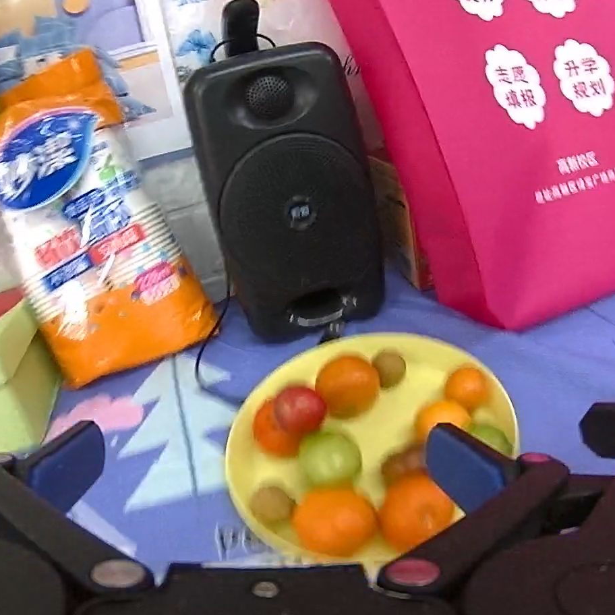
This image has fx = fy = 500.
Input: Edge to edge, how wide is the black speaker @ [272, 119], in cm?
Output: Around 12.3 centimeters
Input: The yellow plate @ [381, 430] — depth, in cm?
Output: Around 31.8 centimeters
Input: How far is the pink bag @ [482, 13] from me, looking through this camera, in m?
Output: Around 0.334 meters
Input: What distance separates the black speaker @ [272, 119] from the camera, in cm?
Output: Around 35.1 centimeters
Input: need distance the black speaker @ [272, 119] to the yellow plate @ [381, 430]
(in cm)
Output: Around 23.2 centimeters
